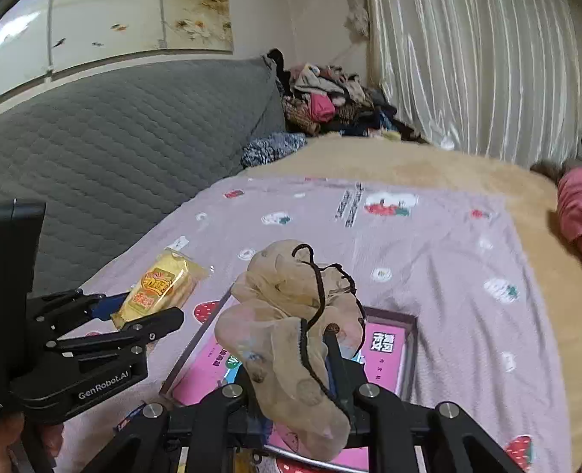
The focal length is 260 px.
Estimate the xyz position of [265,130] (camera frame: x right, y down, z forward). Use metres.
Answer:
(-0.144, -0.606, 1.407)

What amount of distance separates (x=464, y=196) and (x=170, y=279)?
811 mm

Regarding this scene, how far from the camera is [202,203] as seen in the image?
0.802m

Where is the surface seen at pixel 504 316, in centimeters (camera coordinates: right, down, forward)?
(35.1, 11.8, 31.1)

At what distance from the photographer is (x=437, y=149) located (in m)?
1.200

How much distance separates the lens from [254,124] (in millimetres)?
1320

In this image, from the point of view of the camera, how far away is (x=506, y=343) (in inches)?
10.65

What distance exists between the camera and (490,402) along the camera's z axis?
8.25 inches

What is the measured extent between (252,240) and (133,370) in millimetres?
479

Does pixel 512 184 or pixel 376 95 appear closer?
pixel 512 184

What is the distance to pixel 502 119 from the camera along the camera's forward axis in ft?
5.352

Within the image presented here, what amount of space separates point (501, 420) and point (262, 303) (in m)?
0.341

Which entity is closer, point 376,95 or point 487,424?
point 487,424

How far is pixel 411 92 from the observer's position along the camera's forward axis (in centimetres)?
185.2

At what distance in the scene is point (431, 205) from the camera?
63.9 cm

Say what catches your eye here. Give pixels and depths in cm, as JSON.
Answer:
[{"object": "box", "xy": [390, 346], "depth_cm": 32.3}, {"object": "packet", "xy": [161, 290], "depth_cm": 18.2}]

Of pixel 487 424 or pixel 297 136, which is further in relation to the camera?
pixel 297 136

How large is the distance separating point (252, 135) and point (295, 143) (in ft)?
0.741
